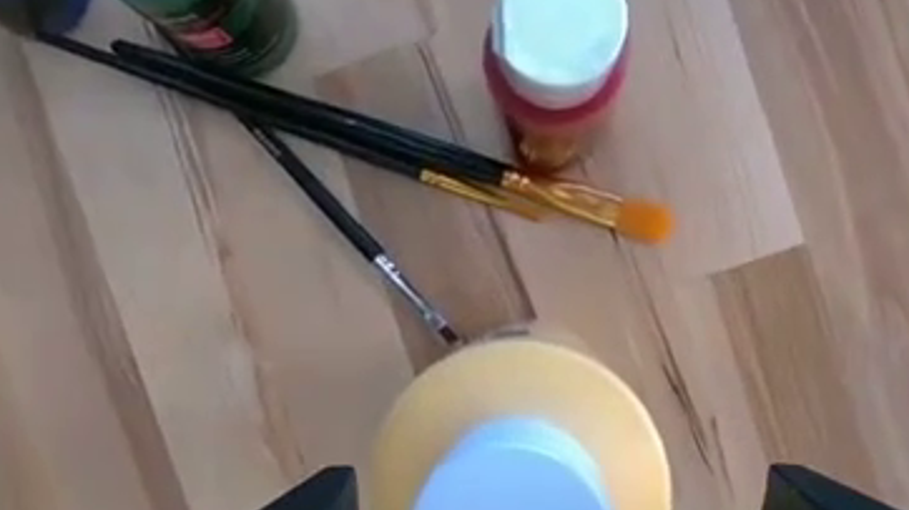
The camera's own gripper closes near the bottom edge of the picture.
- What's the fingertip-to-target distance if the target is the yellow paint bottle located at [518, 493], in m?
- About 0.009 meters.
